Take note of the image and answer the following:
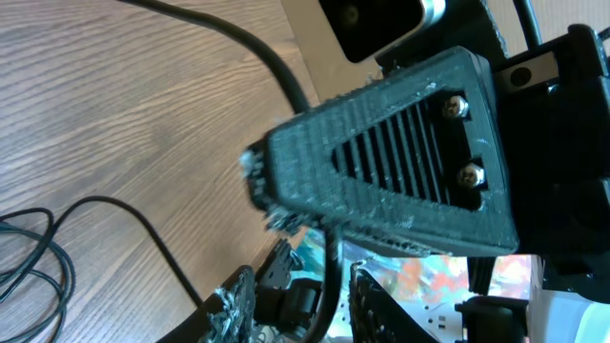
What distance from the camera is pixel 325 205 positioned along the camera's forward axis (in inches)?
2.69

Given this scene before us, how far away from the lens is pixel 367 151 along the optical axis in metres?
0.079

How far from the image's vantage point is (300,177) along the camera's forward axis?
0.219ft

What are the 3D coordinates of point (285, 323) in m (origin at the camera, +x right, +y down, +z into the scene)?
(-0.030, 0.222, 0.452)

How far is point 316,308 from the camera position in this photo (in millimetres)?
467

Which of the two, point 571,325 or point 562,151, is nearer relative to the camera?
point 562,151

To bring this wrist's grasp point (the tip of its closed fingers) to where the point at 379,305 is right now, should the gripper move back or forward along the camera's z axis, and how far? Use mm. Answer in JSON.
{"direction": "back", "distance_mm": 28}

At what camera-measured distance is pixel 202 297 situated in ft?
1.628

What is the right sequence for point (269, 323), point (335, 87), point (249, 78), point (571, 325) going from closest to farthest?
point (571, 325) < point (269, 323) < point (249, 78) < point (335, 87)

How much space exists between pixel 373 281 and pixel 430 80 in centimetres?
6.0

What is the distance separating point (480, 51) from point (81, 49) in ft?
1.520

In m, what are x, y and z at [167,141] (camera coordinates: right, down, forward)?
(-0.217, -0.048, 0.482)

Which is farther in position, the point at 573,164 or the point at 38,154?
the point at 38,154

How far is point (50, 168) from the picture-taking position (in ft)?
1.153

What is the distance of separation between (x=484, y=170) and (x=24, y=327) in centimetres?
44.0

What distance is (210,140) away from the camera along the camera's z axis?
555 mm

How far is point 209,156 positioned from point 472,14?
488 millimetres

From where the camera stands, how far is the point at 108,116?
41.2 cm

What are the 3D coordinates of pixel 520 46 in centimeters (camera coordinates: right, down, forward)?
(46.5, -27.3, 66.3)

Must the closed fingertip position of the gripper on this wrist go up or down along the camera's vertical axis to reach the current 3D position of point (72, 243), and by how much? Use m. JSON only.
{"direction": "down", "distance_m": 0.050}

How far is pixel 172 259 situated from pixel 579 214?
483 millimetres

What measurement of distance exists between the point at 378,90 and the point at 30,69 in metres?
0.436

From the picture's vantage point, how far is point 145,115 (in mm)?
456

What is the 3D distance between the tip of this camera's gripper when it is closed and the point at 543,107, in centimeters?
9.7

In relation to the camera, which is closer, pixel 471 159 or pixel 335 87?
pixel 471 159

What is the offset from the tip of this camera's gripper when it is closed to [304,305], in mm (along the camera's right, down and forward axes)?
(-1, 166, 368)

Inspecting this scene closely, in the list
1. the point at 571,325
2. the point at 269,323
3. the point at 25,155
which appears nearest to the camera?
the point at 571,325
